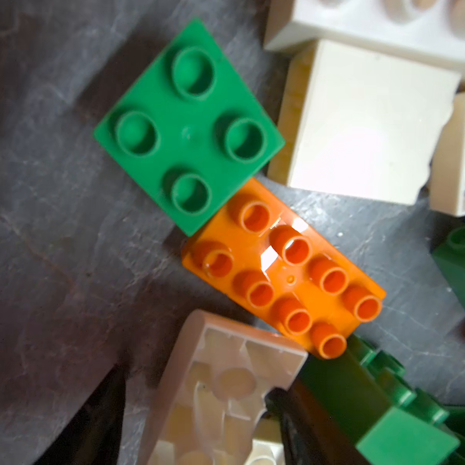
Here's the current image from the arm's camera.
estimated width of the small green two-by-two brick at (188,133) = 3.1cm
farther object (the small green two-by-two brick at (188,133) | the orange two-by-four brick at (258,254)) = the orange two-by-four brick
